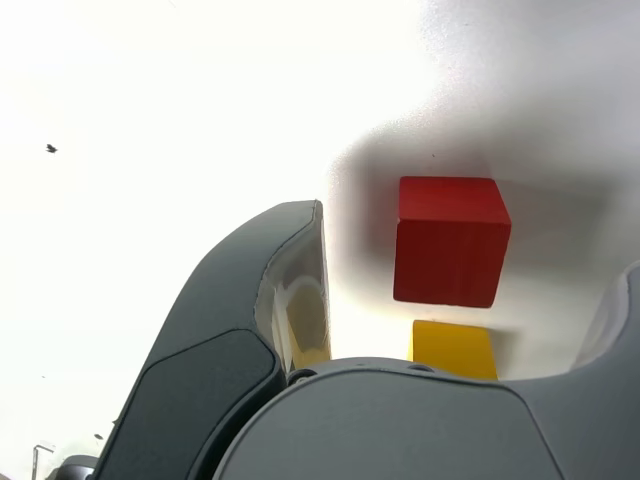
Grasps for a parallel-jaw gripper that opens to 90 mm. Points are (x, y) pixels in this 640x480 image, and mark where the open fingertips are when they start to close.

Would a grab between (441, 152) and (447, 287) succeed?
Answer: Yes

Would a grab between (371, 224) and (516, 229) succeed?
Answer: Yes

